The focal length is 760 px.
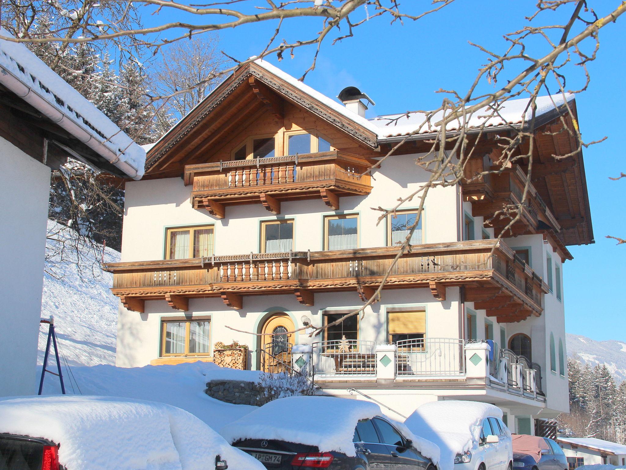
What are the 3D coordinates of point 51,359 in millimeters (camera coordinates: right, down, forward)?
(-8239, 3910, 23922)

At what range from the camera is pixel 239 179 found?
25.2m

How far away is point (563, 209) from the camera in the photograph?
3195 cm

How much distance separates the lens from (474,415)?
47.9ft

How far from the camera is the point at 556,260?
32750mm

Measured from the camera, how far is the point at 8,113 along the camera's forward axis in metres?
10.8

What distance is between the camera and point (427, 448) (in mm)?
12180

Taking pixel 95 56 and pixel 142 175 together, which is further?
pixel 95 56

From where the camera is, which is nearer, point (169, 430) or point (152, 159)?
point (169, 430)

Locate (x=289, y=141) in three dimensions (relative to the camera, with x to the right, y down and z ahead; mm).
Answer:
(-812, -3191, 26000)

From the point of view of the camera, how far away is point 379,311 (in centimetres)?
2402

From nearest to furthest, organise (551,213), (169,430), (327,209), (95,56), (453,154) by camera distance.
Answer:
(453,154) < (169,430) < (95,56) < (327,209) < (551,213)

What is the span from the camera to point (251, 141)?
26484mm

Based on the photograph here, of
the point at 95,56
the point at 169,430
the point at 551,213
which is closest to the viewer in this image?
the point at 169,430

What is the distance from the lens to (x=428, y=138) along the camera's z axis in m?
22.7

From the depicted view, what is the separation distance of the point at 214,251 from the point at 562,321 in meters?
16.2

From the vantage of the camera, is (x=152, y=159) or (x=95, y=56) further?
(x=152, y=159)

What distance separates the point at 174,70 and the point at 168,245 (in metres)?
19.8

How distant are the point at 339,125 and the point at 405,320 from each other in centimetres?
650

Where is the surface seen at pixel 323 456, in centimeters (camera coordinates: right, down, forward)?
(13, 277, 952)

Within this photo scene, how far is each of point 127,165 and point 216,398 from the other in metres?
9.02

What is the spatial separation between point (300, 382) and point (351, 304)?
17.1 ft

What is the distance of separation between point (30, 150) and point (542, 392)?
21532mm
